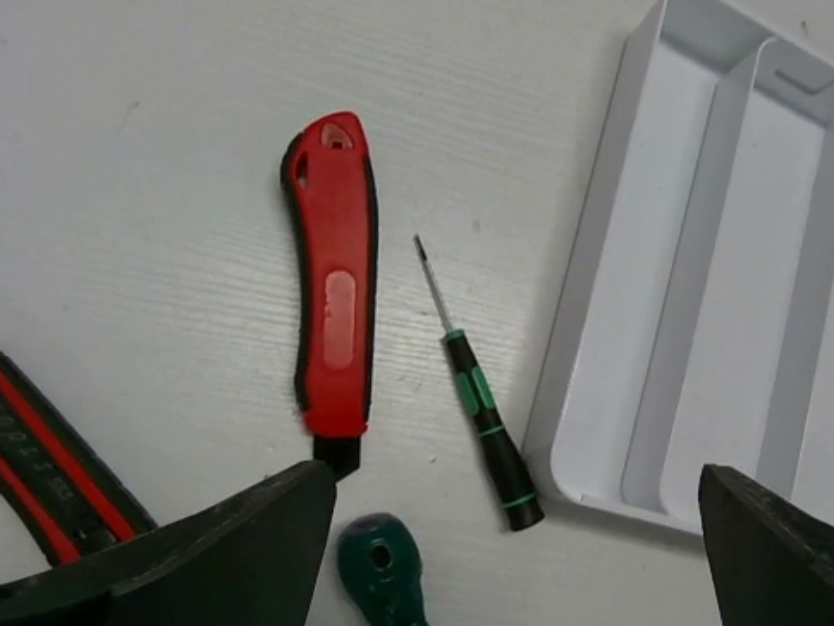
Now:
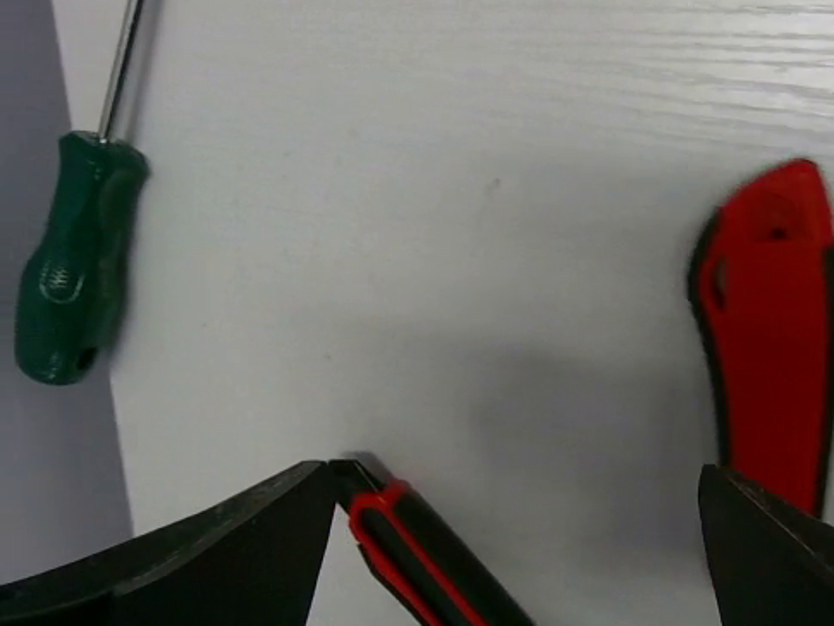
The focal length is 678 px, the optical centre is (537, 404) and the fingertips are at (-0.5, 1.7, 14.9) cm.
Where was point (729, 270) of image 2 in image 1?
[310, 161]
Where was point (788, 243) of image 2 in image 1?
[343, 151]
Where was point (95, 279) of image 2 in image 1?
out of view
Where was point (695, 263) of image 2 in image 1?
[287, 158]
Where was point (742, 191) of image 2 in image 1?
[315, 121]
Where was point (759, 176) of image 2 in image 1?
[325, 116]
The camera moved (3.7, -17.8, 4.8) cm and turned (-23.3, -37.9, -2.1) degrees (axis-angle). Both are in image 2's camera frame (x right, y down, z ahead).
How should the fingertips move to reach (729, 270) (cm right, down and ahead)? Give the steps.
Match in image 1: (310, 161)
Lens distortion: small
Corrected for the turn = (310, 161) rotated by (23.3, 37.9, 2.1) degrees = (804, -243)
Shift in y = -243 − 270 = -513 px
Pixels from centre = -243 − 404 = -647 px
Depth = (focal length × move down − pixels from centre × move ahead) / shift = (678 × (-17.8) − (-647) × 4.8) / (-513) = (-12068.4 − (-3105.6)) / (-513) = -8962.8 / (-513) = 17.5 cm
Right of the camera = (x − centre x) × depth / focal length = (729 − 537) × 17.5 / 678 = 5.0 cm
Down from the camera = (y − centre y) × depth / focal length = (270 − 404) × 17.5 / 678 = -3.5 cm
From the fingertips = (right, down, depth) − fingertips = (5.0, -3.5, 17.5) − (-0.5, 1.7, 14.9) = (5.5, -5.2, 2.6) cm
Between the fingers? no
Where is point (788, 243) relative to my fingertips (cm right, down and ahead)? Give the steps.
Match in image 1: (343, 151)
Lens distortion: small
Corrected for the turn = (343, 151) rotated by (23.3, 37.9, 2.1) degrees = (850, -278)
Shift in y = -278 − 243 = -521 px
Pixels from centre = -278 − 404 = -682 px
Depth = (focal length × move down − pixels from centre × move ahead) / shift = (678 × (-17.8) − (-682) × 4.8) / (-521) = (-12068.4 − (-3273.6)) / (-521) = -8794.8 / (-521) = 16.9 cm
Right of the camera = (x − centre x) × depth / focal length = (788 − 537) × 16.9 / 678 = 6.3 cm
Down from the camera = (y − centre y) × depth / focal length = (243 − 404) × 16.9 / 678 = -4.0 cm
From the fingertips = (right, down, depth) − fingertips = (6.3, -4.0, 16.9) − (-0.5, 1.7, 14.9) = (6.8, -5.7, 2.0) cm
Between the fingers? no
